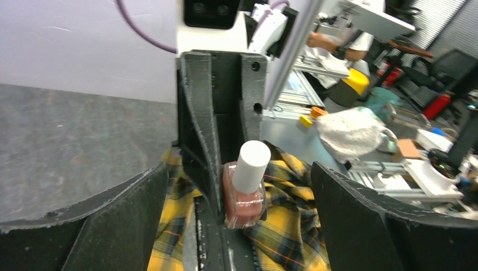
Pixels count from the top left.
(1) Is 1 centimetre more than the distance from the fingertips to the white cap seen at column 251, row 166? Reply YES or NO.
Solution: NO.
